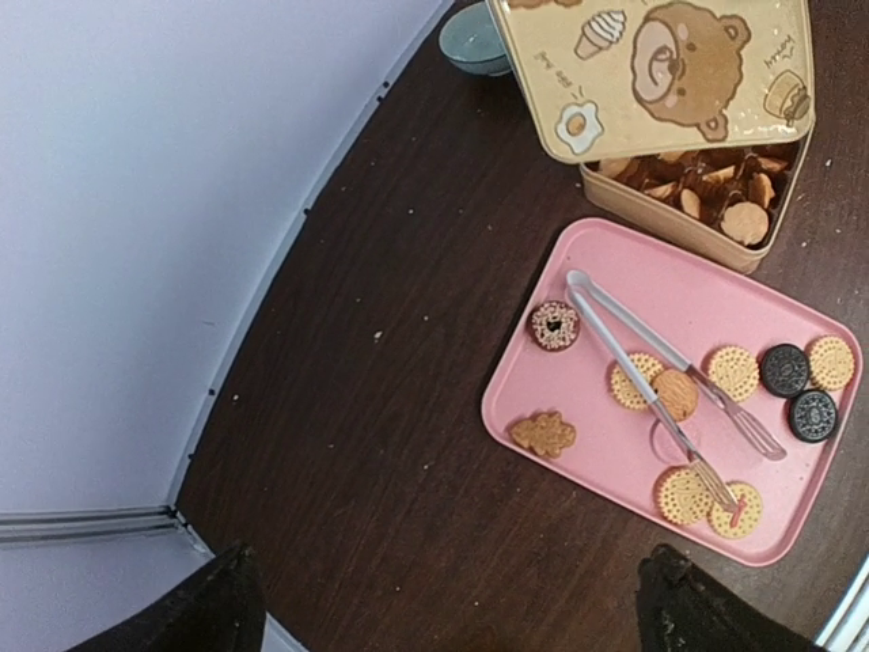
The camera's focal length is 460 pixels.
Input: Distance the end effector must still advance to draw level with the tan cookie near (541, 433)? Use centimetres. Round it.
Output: 25 cm
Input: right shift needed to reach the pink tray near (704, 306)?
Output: Yep
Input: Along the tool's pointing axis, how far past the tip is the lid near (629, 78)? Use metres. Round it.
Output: 0.20 m
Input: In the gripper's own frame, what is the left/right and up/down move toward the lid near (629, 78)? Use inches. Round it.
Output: Right: 4 in, up: 5 in
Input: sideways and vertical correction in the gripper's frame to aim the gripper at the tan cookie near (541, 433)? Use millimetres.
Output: Right: 76 mm, down: 140 mm
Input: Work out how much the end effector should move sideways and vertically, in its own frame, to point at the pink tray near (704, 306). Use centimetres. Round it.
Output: Right: 22 cm, down: 3 cm
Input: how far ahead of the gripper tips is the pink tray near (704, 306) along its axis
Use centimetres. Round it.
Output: 27 cm
